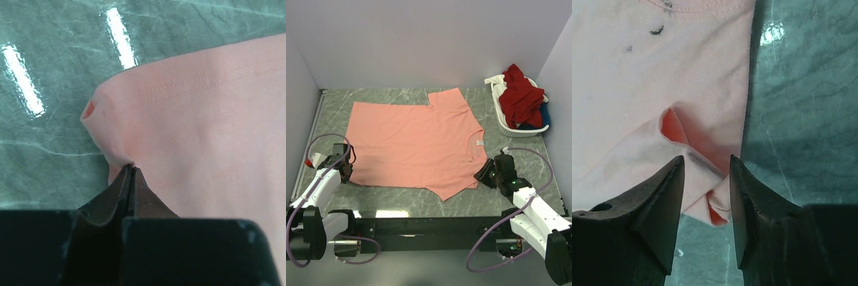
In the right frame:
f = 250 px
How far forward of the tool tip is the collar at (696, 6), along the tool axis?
Approx. 6.5 cm.

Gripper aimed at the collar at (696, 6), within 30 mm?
No.

